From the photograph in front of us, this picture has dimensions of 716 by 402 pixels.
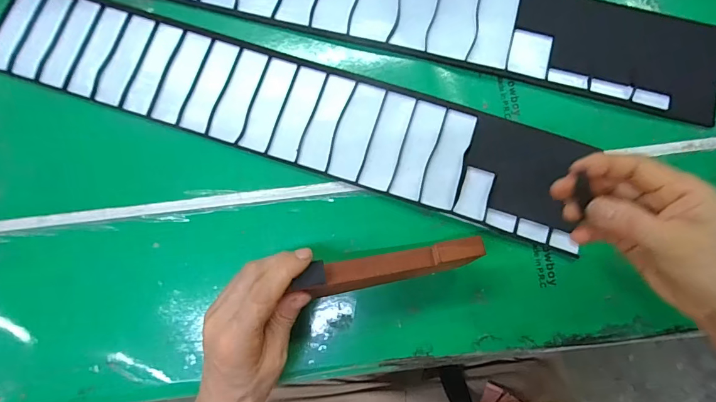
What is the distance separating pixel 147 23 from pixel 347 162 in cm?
23.5

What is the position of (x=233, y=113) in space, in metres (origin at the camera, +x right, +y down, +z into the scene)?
(-0.110, -0.078, 0.362)

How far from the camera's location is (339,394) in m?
0.438

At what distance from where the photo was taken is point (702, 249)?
0.230 m

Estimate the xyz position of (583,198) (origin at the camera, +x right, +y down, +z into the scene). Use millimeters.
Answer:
(140, -2, 250)

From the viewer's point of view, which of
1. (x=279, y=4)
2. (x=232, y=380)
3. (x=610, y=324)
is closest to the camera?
(x=232, y=380)

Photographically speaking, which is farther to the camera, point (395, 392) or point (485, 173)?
point (395, 392)

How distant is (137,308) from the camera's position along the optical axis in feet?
1.142

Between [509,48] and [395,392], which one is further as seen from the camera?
[395,392]

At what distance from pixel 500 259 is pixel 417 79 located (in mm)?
174

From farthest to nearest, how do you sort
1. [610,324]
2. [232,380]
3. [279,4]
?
[279,4] → [610,324] → [232,380]

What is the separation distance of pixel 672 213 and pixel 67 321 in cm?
45.3

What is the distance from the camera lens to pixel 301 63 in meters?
0.374

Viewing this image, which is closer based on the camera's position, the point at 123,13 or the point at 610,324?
the point at 610,324

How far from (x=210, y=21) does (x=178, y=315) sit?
0.877ft

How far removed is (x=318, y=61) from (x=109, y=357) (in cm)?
30.8

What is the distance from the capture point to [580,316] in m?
0.335

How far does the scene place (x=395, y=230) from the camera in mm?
345

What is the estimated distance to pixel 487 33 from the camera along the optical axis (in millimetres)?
368

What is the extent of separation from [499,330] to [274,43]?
0.323 m

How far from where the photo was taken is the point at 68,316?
34.7 cm

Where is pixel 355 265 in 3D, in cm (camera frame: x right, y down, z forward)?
(-0.2, 4.5, 28.8)

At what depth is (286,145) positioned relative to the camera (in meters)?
0.360
